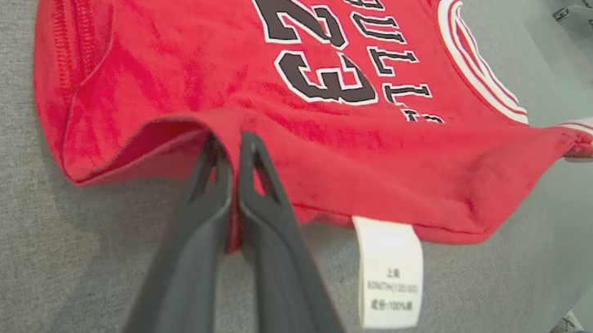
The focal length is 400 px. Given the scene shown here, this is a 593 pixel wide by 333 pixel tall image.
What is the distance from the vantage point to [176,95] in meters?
0.193

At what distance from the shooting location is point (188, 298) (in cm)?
6.1

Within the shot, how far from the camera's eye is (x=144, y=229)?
0.168m

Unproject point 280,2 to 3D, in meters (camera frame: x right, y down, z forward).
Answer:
(-0.011, -0.113, 0.266)

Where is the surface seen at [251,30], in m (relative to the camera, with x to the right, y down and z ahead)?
(-0.027, -0.084, 0.239)

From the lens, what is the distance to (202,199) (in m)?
0.076

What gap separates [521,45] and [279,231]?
0.629 metres

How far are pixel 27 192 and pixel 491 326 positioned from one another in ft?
1.072

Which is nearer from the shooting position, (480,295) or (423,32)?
(480,295)

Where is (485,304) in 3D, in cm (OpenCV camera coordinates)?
(13.5, 10.0, 32.7)

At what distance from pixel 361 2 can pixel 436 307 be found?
23.3 cm

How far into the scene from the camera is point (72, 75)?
0.515ft

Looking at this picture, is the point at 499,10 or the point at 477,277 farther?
the point at 499,10

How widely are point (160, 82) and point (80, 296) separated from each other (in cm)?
10.3

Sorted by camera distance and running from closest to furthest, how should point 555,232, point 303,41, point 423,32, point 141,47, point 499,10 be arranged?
point 141,47 < point 303,41 < point 423,32 < point 555,232 < point 499,10

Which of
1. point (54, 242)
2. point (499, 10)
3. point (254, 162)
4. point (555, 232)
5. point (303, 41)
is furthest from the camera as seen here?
point (499, 10)

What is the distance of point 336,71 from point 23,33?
191 millimetres

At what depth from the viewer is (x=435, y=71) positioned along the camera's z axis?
36.0cm

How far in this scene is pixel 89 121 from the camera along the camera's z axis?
15.9 cm

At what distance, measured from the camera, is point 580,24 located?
7.079 ft

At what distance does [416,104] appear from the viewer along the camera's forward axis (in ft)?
1.053

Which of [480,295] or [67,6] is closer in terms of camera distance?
[67,6]

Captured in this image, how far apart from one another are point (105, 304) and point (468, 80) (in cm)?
35.2
